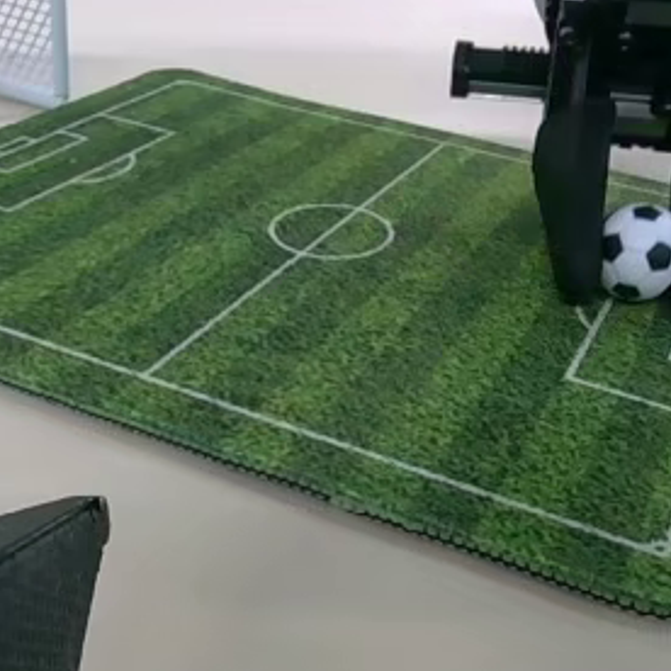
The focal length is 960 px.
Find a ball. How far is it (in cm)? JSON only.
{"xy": [643, 249], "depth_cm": 22.4}
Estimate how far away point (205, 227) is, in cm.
24.8
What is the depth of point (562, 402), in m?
0.194
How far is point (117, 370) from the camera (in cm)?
19.0
